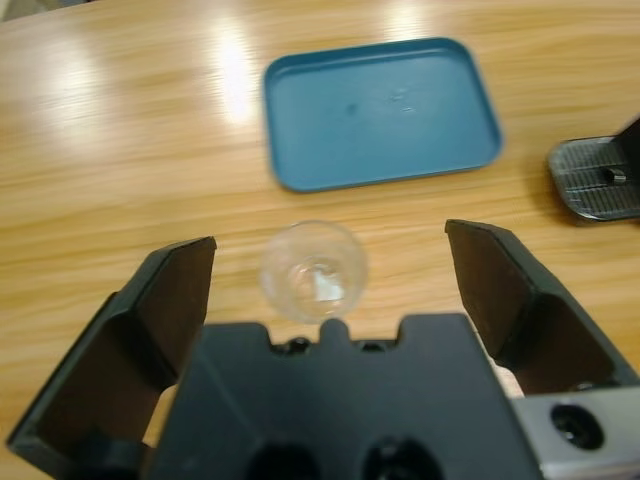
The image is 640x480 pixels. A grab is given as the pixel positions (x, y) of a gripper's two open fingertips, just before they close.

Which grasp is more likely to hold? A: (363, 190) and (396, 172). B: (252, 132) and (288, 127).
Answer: B

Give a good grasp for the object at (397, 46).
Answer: [[355, 40], [357, 68]]

